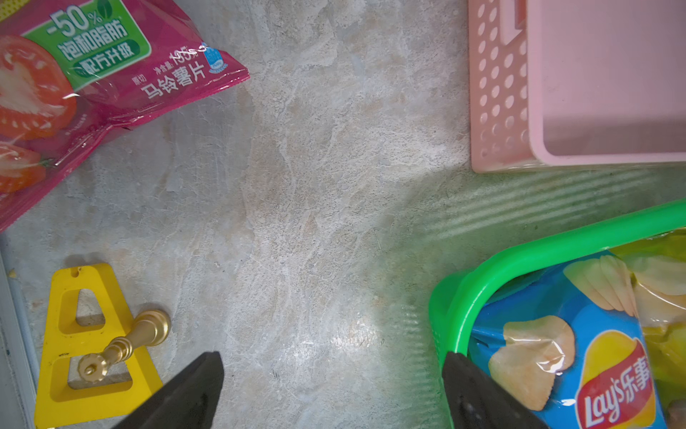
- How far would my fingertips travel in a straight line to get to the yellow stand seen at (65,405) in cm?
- Approximately 26.6 centimetres.
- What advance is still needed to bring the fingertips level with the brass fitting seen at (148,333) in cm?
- About 7.7 centimetres, forward only.
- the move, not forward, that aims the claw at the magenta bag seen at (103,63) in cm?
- That's 14.8 centimetres to the left and 10.4 centimetres up.
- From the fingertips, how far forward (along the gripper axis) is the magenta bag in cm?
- 11.9 centimetres in the pointing direction.
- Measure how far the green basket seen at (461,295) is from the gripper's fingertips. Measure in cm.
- It's 9.4 centimetres.
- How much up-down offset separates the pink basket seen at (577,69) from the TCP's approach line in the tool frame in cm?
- Estimate: 10.8 centimetres up.
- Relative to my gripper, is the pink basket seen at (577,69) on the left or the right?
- My answer: right.
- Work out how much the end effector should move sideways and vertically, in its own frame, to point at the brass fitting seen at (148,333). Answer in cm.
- The in-plane displacement from the gripper axis to the brass fitting seen at (148,333) amounts to 15.4 centimetres to the left and 7.8 centimetres down.
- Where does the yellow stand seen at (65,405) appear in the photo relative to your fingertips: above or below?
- In the photo, the yellow stand seen at (65,405) is below the fingertips.
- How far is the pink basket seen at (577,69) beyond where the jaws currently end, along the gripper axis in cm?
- That'd be 22.0 centimetres.
